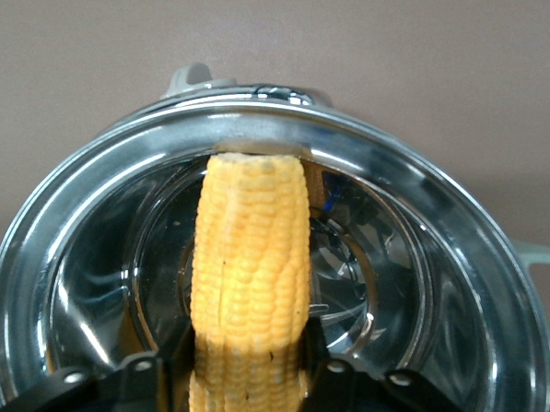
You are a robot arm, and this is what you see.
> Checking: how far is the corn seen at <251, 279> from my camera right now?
Around 13.6cm.
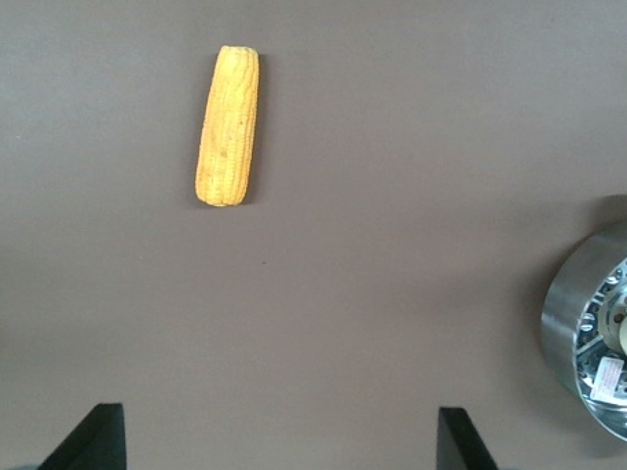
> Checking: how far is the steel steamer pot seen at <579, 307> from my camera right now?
Around 52.8cm.
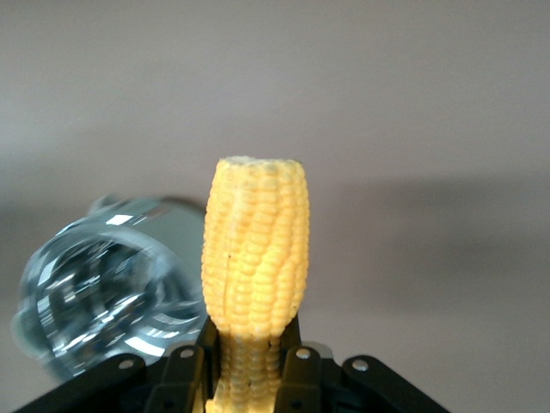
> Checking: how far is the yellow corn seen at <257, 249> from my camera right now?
Around 12.5cm.
